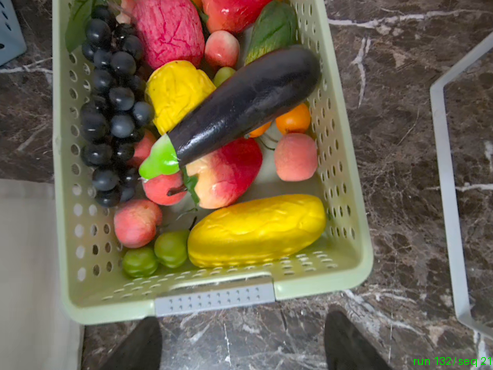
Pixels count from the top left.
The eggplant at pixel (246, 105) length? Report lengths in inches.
5.5 inches
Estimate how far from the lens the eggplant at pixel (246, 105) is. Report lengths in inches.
7.3 inches
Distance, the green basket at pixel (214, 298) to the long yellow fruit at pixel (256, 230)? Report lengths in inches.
2.3 inches
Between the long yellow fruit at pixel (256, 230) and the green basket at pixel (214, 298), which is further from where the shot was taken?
the long yellow fruit
